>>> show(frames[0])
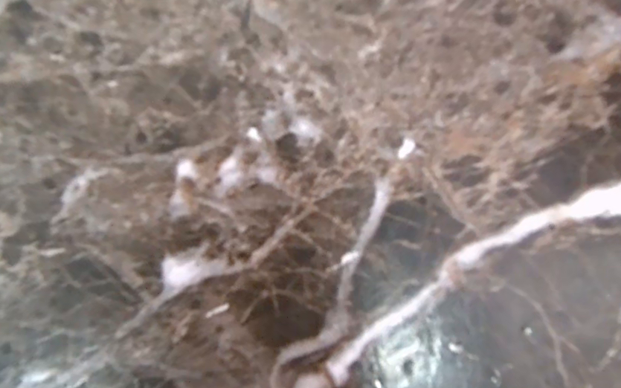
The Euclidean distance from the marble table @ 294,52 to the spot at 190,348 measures 2.2 inches.
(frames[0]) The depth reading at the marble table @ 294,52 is 3.6 inches.
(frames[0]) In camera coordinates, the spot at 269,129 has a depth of 3.6 inches.
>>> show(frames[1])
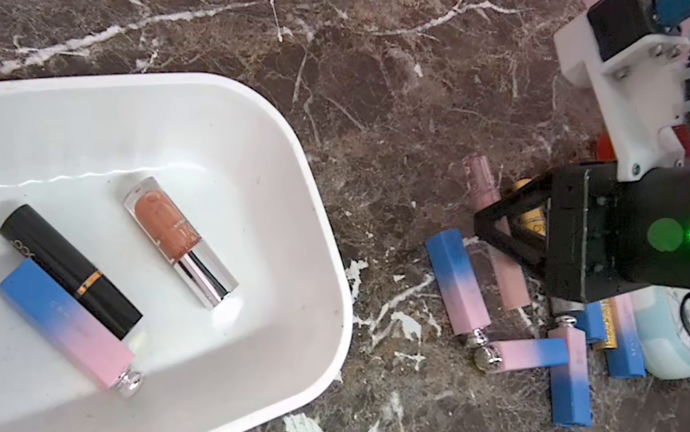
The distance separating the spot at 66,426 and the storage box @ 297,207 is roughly 6.2 inches.
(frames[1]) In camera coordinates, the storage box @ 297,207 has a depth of 11.6 inches.
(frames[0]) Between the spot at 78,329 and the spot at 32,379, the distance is 0.5 inches.
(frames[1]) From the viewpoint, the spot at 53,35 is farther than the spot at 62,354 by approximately 2.5 inches.
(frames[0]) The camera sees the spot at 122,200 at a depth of 3.5 inches.
